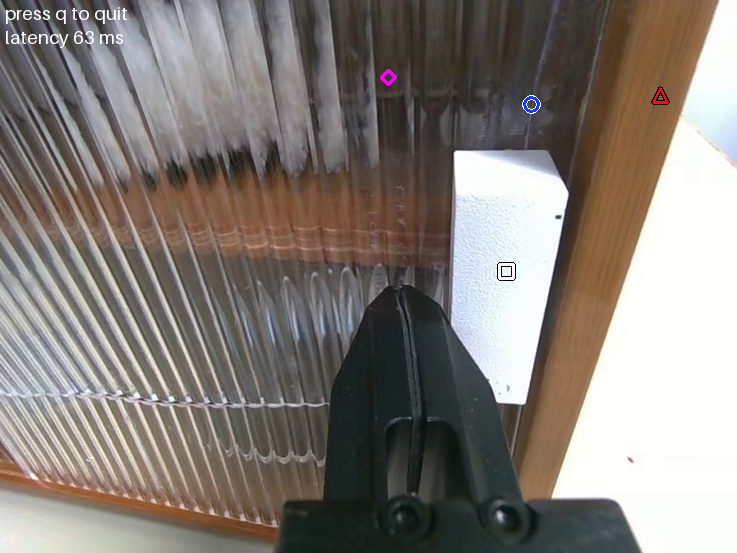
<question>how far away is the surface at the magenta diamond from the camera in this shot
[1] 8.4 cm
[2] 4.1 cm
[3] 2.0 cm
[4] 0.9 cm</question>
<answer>1</answer>
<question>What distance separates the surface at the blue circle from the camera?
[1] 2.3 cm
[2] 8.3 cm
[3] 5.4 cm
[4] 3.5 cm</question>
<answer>2</answer>
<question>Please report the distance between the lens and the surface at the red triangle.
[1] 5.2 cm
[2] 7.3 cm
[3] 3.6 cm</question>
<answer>2</answer>
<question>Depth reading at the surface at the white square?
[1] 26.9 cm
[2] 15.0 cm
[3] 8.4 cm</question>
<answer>3</answer>
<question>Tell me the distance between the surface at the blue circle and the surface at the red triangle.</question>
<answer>2.0 cm.</answer>
